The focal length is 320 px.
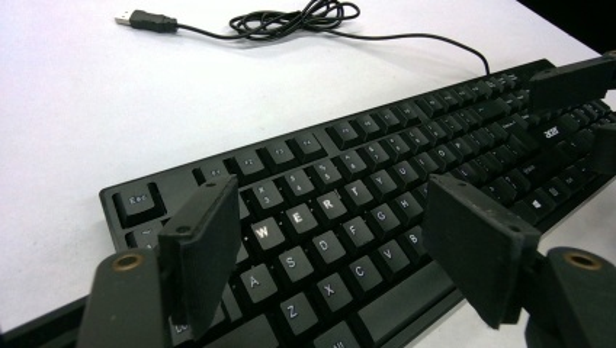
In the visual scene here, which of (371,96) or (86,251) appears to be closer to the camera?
(86,251)

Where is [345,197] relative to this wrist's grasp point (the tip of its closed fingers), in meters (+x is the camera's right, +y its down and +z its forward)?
(0.011, 0.007, 0.063)

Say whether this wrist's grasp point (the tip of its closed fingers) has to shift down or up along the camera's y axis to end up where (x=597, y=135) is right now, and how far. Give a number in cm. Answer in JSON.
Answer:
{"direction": "up", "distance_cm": 2.3}

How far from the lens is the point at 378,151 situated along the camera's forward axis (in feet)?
0.646

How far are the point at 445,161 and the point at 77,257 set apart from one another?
0.212 m

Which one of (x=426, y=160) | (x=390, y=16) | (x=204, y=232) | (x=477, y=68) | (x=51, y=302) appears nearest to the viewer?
(x=204, y=232)

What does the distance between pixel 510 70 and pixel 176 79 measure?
0.309 meters

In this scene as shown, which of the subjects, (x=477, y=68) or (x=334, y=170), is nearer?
(x=334, y=170)

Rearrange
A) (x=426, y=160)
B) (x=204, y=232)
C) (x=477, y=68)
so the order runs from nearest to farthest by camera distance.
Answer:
(x=204, y=232) → (x=426, y=160) → (x=477, y=68)

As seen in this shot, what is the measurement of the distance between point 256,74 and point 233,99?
3.6 centimetres

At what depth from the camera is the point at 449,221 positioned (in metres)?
0.088

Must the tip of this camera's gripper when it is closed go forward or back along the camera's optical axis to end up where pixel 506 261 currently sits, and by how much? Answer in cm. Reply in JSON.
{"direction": "back", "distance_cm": 4.4}

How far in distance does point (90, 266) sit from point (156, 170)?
59mm

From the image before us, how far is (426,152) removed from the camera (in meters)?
0.209

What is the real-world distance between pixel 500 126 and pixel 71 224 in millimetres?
287

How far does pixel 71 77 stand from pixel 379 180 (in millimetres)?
212

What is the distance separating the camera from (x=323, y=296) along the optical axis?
140mm

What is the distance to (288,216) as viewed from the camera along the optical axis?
0.517 ft

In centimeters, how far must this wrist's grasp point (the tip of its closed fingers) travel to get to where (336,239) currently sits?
5.2

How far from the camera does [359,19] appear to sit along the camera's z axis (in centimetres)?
34.4

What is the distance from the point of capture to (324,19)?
302 millimetres

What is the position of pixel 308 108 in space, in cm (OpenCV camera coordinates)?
(0.2, -5.0, 24.0)

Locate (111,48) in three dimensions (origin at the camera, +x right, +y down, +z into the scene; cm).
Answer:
(-14.5, -9.3, 23.2)

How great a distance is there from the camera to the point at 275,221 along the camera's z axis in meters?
0.155

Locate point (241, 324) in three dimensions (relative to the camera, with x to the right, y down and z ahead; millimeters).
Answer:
(-27, 64, 133)

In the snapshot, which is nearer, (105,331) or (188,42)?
(105,331)

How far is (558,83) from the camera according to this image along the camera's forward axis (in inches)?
6.96
